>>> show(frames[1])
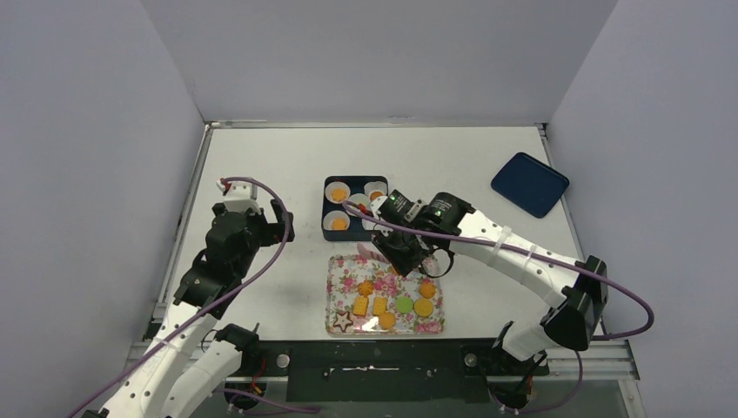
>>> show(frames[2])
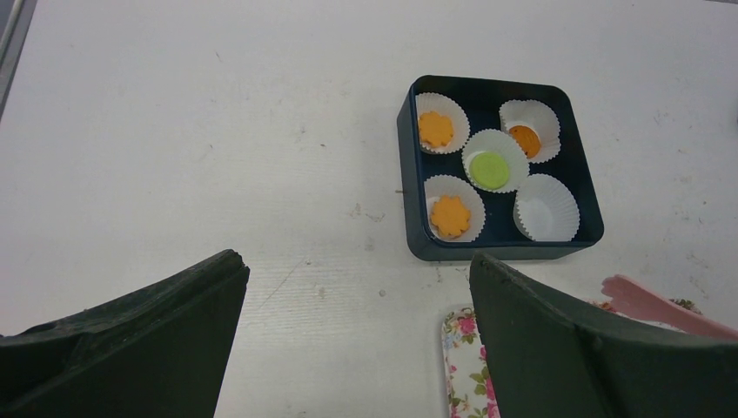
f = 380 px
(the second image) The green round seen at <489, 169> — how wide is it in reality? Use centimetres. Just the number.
4.6

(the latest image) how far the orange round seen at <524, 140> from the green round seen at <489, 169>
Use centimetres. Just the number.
6.5

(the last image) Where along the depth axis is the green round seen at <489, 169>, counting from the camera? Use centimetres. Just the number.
42.1

